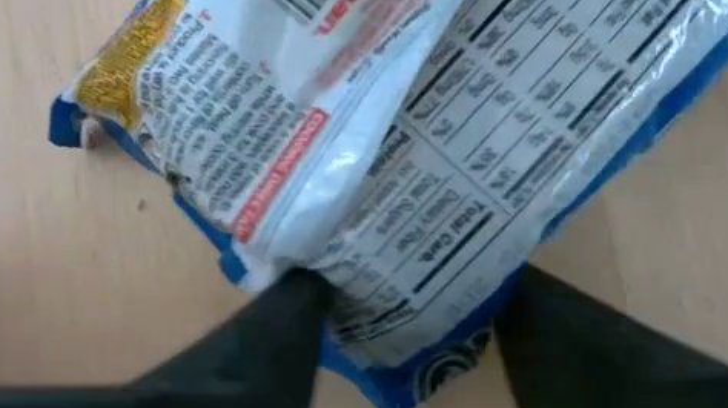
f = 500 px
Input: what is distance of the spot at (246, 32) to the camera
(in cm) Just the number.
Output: 9
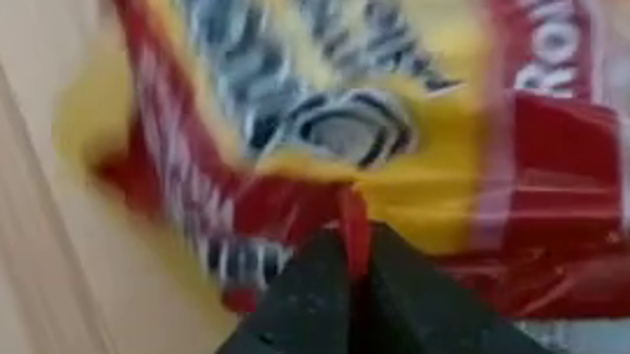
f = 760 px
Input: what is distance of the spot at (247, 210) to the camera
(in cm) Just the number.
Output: 12
